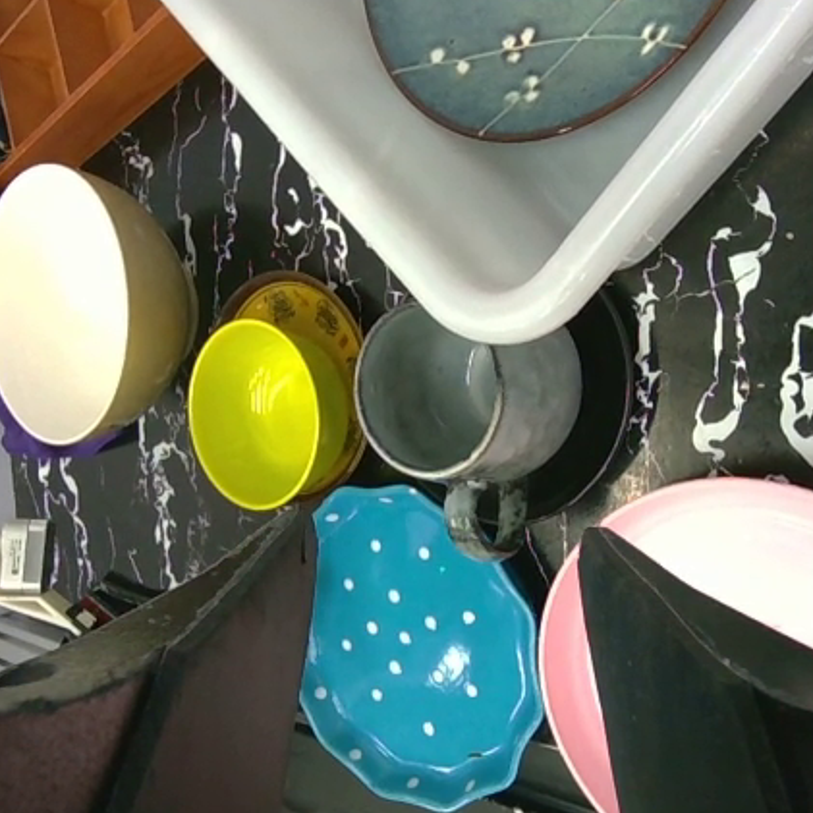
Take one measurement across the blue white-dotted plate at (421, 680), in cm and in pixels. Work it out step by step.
Real size ≈ 18.1 cm
Edge pixels: (414, 804), (436, 508)
Apparent size = √((436 - 414)² + (804 - 508)²) = 297 px
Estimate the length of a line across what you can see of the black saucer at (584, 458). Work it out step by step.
Real size ≈ 10.3 cm
Edge pixels: (562, 511), (615, 305)
Apparent size = √((615 - 562)² + (511 - 305)²) = 213 px
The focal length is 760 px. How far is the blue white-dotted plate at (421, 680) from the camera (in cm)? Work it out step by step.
Distance from the camera = focal length · real size / apparent size = 760 · 18.1 / 297 = 46.3 cm
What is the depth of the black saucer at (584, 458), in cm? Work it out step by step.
Distance from the camera = focal length · real size / apparent size = 760 · 10.3 / 213 = 36.8 cm
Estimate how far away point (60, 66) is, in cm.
53.2
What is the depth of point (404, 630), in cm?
45.9
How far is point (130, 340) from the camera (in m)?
0.456
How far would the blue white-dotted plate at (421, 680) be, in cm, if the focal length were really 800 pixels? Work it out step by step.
Distance from the camera = focal length · real size / apparent size = 800 · 18.1 / 297 = 48.8 cm
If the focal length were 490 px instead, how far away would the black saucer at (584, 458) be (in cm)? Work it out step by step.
Distance from the camera = focal length · real size / apparent size = 490 · 10.3 / 213 = 23.7 cm
